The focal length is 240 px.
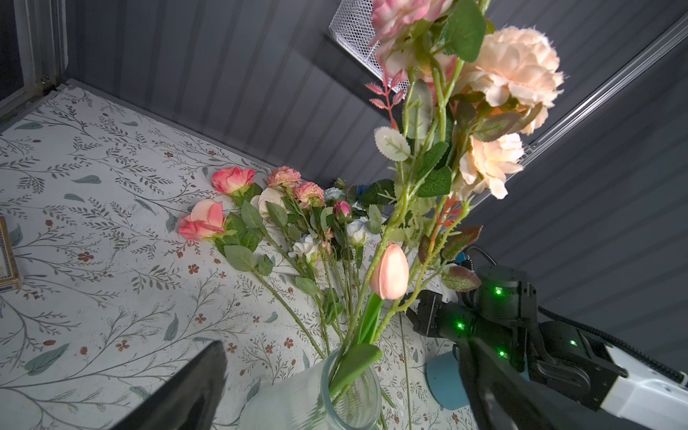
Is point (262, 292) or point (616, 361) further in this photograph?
point (262, 292)

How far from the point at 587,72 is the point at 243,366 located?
1.076 metres

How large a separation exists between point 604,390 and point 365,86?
0.648 meters

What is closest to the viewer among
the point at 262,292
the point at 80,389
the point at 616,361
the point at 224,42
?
the point at 80,389

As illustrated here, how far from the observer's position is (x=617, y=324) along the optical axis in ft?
1.908

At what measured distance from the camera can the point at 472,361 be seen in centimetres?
8.7

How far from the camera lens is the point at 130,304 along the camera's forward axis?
323 millimetres

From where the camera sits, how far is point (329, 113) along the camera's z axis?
25.41 inches

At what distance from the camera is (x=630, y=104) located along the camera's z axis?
669mm

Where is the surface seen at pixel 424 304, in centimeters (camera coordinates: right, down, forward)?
(13.6, 14.0, 40.9)

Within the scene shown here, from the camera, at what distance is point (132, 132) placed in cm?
48.2

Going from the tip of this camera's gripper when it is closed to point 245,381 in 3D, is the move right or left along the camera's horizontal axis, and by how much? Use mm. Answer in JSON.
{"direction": "left", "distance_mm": 141}

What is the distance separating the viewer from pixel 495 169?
18.9 centimetres

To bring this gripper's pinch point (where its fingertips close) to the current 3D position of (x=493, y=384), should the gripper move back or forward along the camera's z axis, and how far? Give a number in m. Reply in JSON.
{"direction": "back", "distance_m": 0.019}

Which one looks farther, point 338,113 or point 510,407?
point 338,113

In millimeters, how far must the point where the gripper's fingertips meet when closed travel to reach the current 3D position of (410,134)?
142

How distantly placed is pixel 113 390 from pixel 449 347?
69.9 cm

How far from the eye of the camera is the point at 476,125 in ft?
0.586

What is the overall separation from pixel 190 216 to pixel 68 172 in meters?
0.184

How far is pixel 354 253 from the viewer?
23.63 inches

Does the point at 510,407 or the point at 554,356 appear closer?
the point at 510,407

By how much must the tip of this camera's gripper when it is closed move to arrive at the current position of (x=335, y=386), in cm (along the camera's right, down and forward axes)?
(-0.7, 9.7, 12.9)

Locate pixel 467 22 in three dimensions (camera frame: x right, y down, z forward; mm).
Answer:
(65, -96, 128)

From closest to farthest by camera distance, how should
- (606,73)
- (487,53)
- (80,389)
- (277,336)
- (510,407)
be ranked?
(510,407)
(487,53)
(80,389)
(277,336)
(606,73)

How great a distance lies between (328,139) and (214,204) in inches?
14.96

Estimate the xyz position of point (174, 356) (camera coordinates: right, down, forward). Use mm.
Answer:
(-224, 174, 318)

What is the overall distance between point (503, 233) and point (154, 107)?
109.2 centimetres
